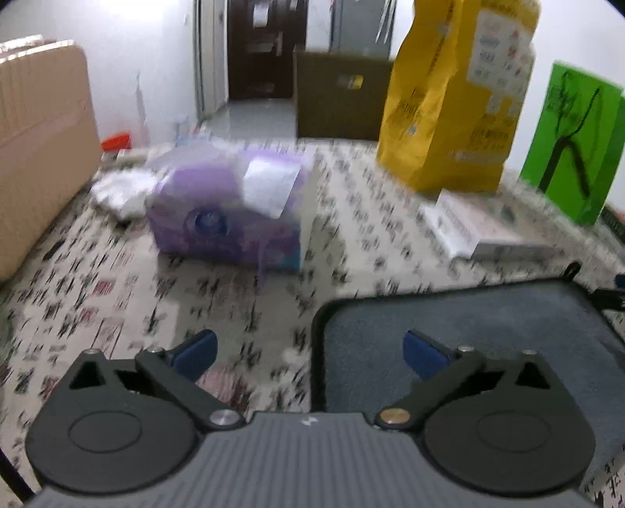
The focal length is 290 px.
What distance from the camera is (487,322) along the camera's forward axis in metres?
0.183

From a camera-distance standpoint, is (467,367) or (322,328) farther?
(322,328)

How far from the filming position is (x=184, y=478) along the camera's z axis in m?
0.037

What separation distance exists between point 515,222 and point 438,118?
5.93 inches

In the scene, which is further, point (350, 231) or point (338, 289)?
point (350, 231)

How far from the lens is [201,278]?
0.730 feet

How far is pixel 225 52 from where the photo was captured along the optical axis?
11.156ft

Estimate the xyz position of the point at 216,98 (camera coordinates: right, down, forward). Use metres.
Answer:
(-1.322, -2.264, 3.473)

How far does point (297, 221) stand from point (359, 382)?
111mm

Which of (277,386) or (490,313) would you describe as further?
(490,313)

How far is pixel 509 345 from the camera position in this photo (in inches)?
6.52

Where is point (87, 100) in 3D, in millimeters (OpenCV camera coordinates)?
(-335, -241, 289)

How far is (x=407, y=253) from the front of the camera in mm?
261

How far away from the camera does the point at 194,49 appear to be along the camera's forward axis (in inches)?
94.76

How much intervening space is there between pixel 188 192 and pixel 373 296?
0.154 m

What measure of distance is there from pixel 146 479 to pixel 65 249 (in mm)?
320

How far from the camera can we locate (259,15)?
3.065m

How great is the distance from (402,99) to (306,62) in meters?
0.688

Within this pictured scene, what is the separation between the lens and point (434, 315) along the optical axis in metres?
0.190

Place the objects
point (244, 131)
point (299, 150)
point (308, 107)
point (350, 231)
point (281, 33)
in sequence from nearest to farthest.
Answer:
1. point (350, 231)
2. point (299, 150)
3. point (308, 107)
4. point (244, 131)
5. point (281, 33)

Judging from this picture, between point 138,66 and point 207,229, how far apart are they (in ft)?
8.607

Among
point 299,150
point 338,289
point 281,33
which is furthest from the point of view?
point 281,33

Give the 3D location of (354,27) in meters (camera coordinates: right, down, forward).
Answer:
(0.400, -2.181, 2.069)
